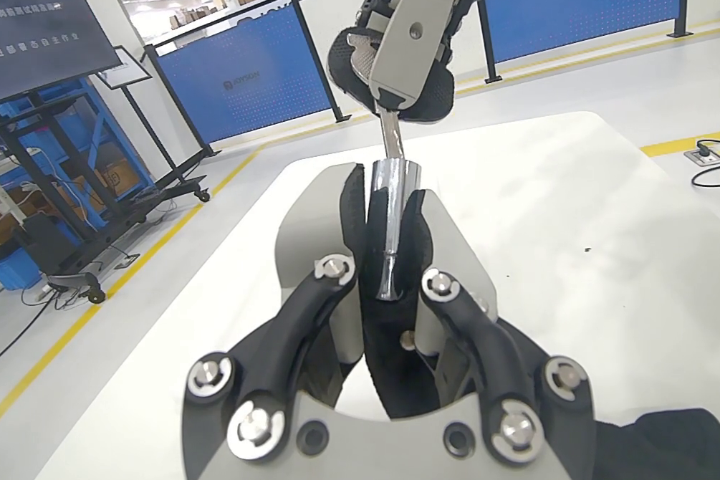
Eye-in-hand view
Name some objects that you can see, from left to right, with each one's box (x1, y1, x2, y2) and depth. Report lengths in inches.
- cardboard box: [8, 188, 52, 217]; 79.2 in
- black sign stand: [97, 45, 219, 201]; 119.0 in
- cardboard box: [104, 158, 140, 197]; 103.8 in
- blue barrier panel: [160, 6, 330, 143]; 122.6 in

